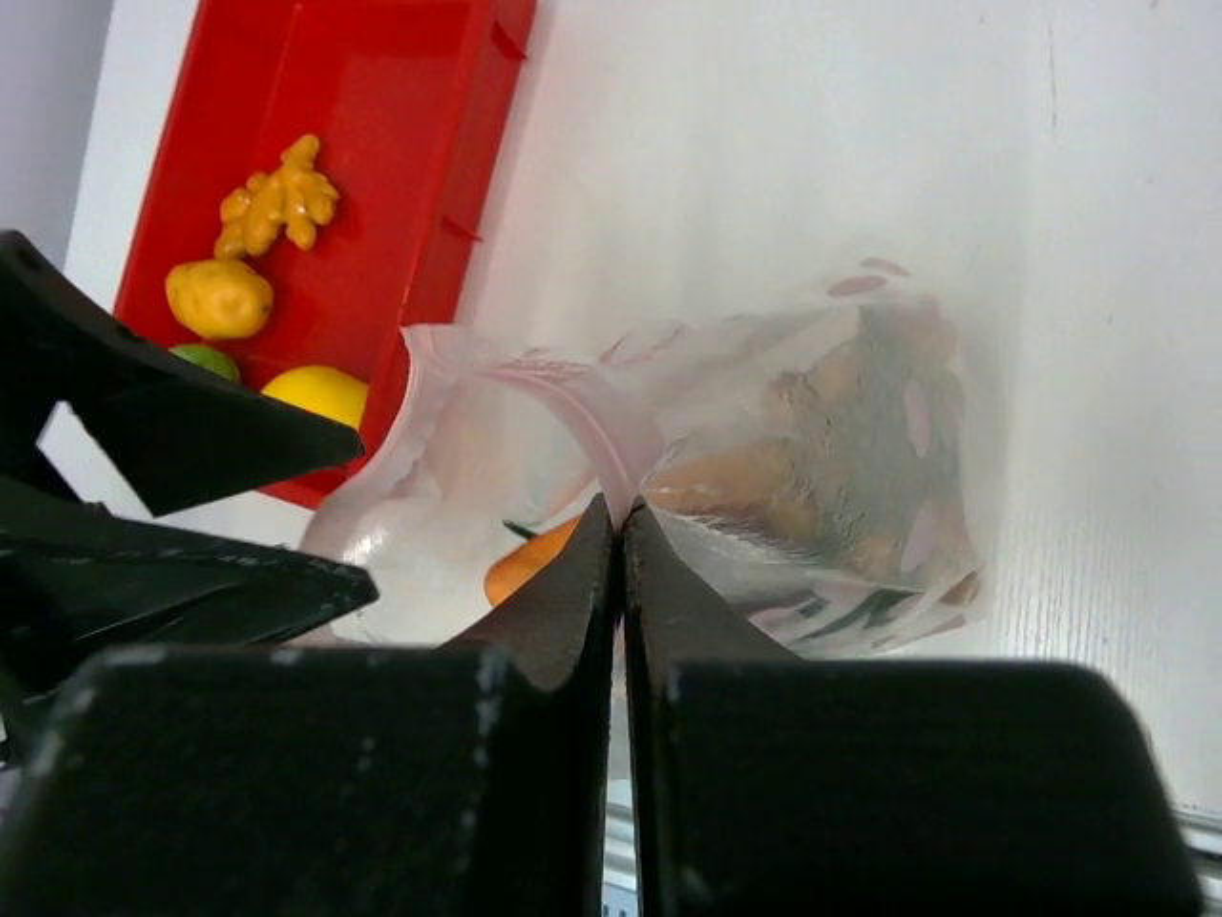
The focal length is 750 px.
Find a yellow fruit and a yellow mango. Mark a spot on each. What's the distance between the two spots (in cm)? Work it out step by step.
Yellow fruit: at (319, 394), depth ≈ 54.4 cm
Yellow mango: at (220, 298), depth ≈ 59.7 cm
Offset in the image plane ≈ 13.1 cm
Depth offset = 59.7 - 54.4 = 5.3 cm
Total distance = sqrt(offset in the image plane^2 + depth offset^2) = sqrt(13.1^2 + 5.3^2) = 14.1 cm
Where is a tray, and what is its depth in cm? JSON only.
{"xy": [382, 115], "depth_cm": 63.1}
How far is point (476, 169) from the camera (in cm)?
54.7
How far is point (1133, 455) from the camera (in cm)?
40.8
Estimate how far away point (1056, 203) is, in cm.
43.7
